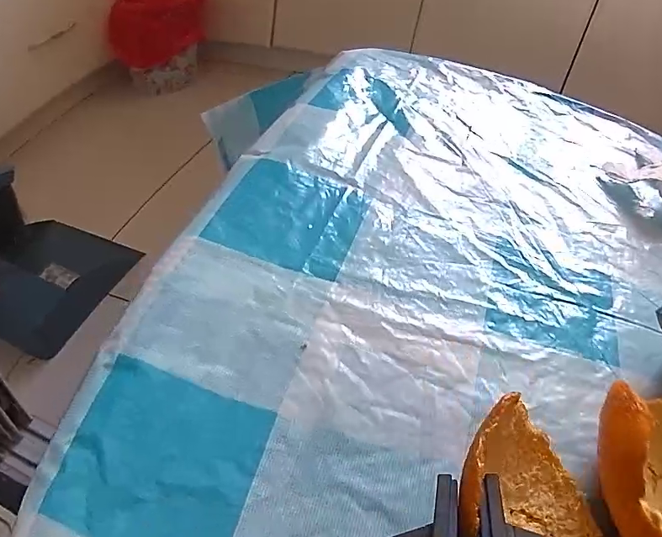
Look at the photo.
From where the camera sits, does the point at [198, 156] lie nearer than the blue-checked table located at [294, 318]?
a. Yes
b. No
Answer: b
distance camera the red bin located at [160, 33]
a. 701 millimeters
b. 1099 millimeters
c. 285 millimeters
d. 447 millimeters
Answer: b
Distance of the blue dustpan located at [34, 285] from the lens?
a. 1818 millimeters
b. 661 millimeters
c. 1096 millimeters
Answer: b
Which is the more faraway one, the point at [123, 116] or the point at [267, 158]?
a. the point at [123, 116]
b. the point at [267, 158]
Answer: a
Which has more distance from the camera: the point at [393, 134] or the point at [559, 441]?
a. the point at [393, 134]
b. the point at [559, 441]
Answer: a
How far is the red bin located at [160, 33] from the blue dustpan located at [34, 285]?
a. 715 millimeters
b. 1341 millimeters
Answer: a
